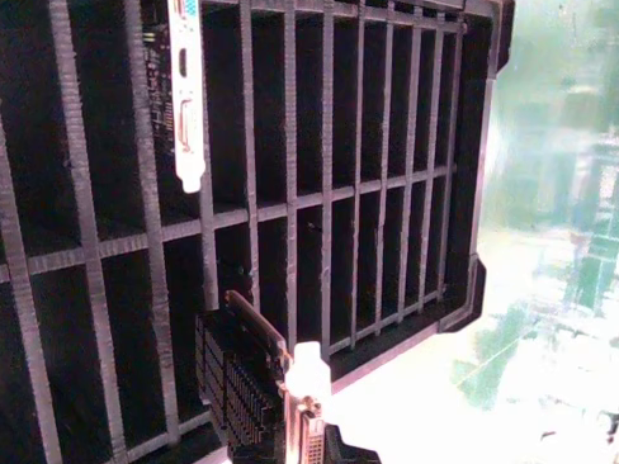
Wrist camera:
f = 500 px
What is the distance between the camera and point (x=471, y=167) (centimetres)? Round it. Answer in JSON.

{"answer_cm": 53}

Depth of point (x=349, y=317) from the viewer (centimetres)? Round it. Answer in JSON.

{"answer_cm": 45}

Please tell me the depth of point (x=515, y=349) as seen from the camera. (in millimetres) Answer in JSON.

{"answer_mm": 3429}

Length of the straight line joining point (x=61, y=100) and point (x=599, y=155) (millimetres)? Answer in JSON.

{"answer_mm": 4350}

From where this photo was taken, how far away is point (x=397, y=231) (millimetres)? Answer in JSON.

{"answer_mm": 487}

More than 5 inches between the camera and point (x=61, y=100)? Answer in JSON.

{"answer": true}

